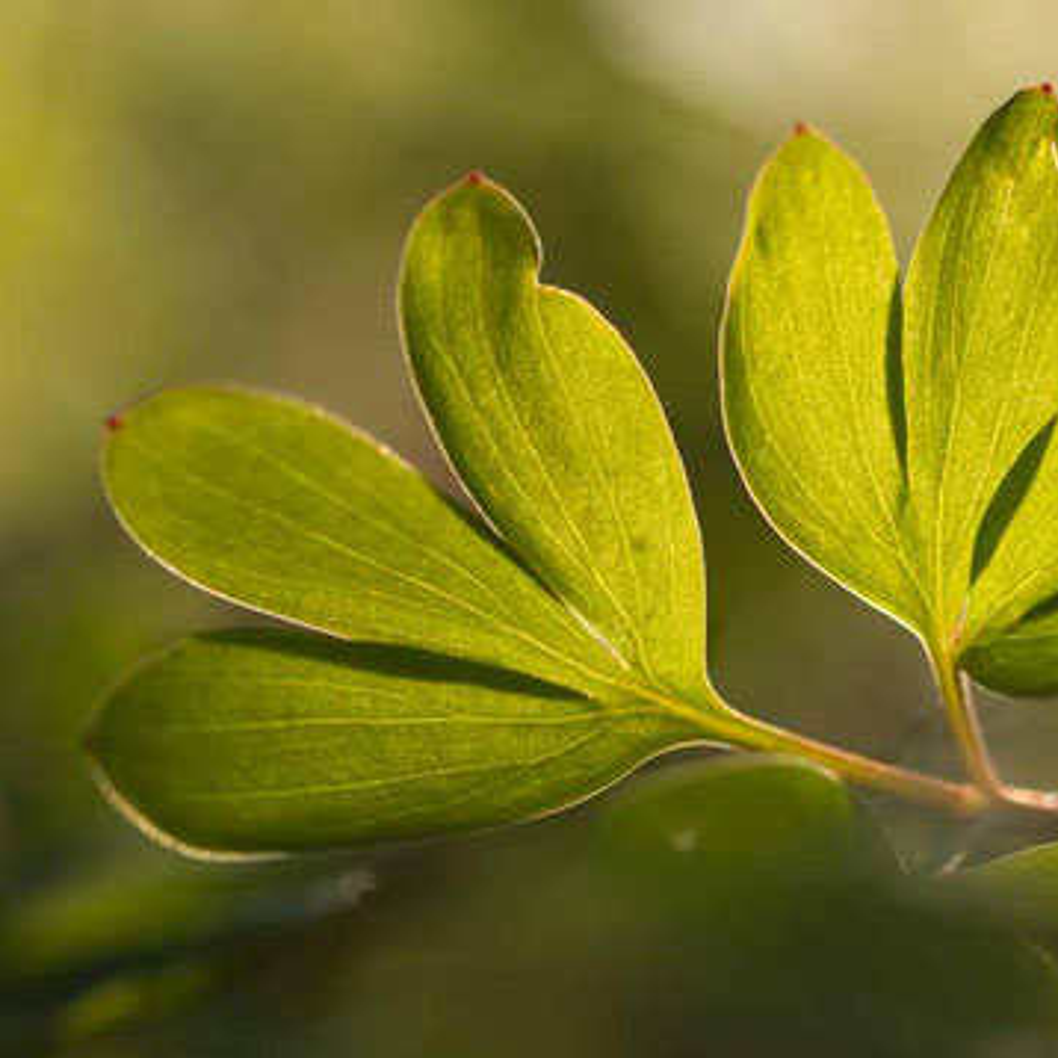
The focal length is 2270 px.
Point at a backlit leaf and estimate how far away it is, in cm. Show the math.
Location: (350, 746)
Edge pixels: (90, 740), (693, 740)
Size in pixels = 693 - 90 = 603 px
True size ≈ 1.8 cm
Depth = focal length · true size / size in pixels = 2270 · 1.8 / 603 = 6.8 cm
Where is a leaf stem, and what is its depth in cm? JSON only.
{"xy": [855, 766], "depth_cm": 7.3}
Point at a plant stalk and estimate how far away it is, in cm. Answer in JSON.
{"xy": [964, 722], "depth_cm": 7.5}
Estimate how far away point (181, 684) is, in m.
0.07
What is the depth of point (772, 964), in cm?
7.0
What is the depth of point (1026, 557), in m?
0.07
